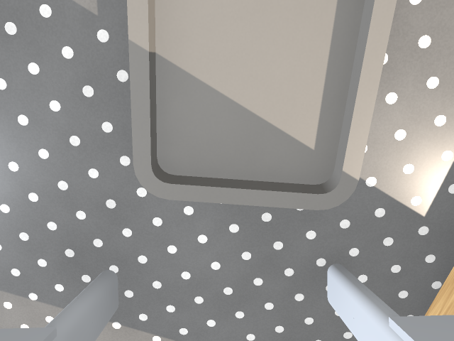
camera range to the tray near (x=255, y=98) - 4.6 inches
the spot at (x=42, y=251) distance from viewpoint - 5.7 inches
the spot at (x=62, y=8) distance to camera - 4.4 inches
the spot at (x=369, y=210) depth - 5.3 inches
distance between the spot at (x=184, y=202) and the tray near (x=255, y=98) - 2.0 inches
